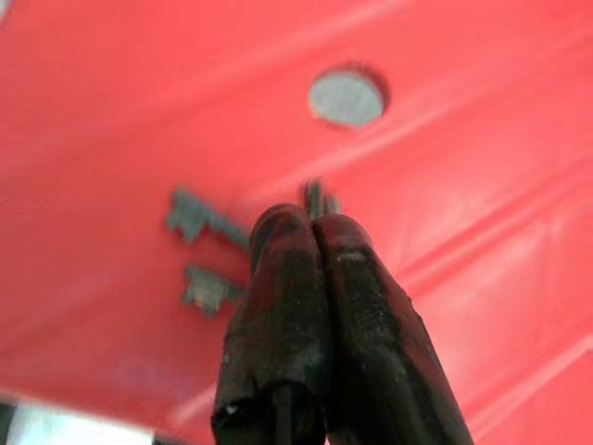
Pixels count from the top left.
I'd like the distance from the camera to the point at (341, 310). 0.058 meters
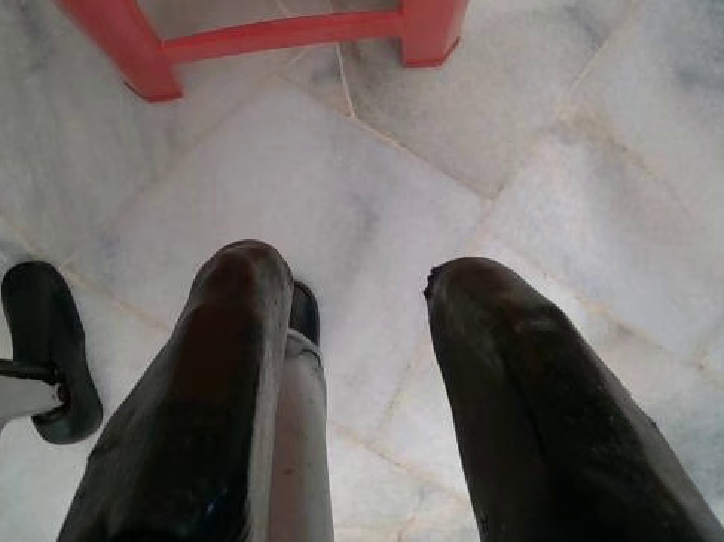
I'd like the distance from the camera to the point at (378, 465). 0.650 meters
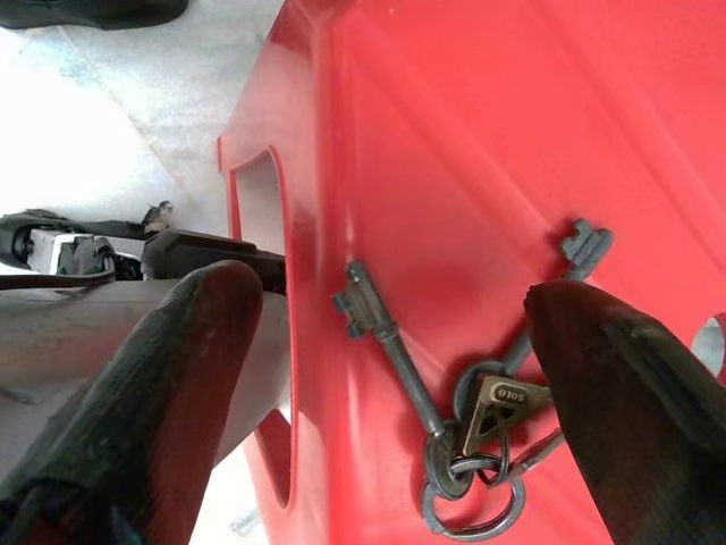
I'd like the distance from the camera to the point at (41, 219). 0.459 meters
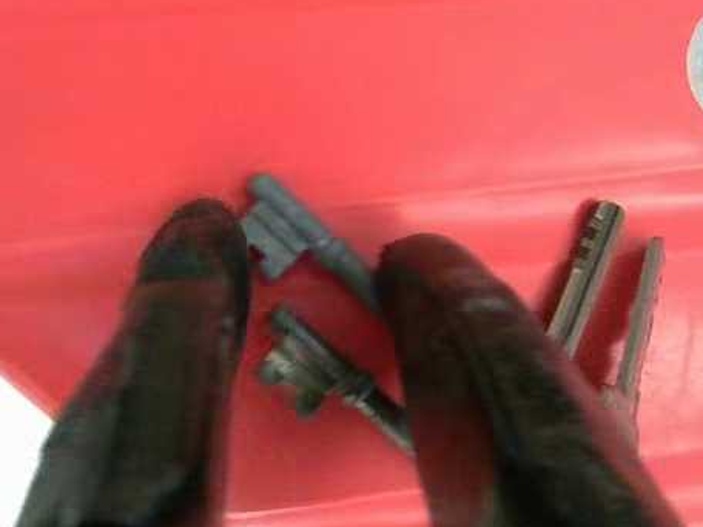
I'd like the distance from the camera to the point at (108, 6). 0.105 meters
